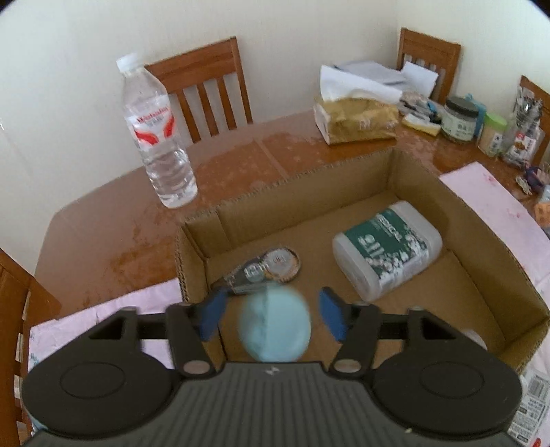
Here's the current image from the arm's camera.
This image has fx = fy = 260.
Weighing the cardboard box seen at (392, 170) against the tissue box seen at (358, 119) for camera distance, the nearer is the cardboard box.
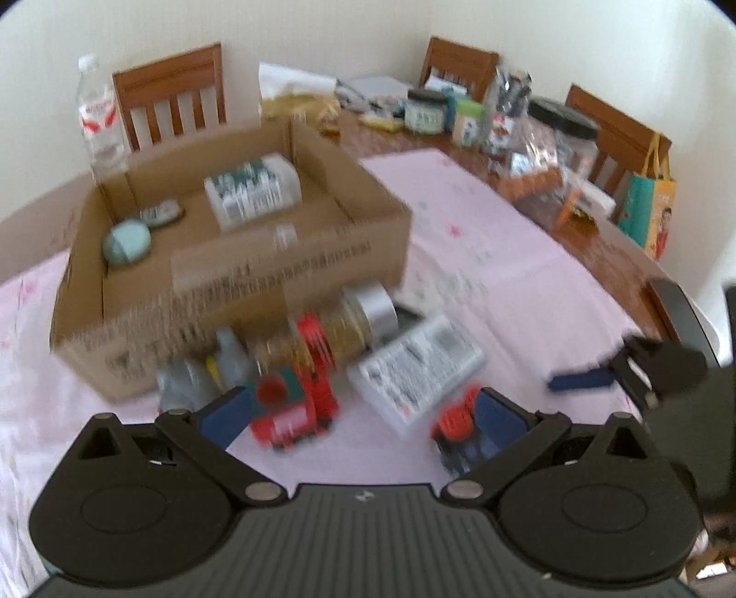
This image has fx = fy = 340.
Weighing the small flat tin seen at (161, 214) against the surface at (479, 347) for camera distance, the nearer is the surface at (479, 347).
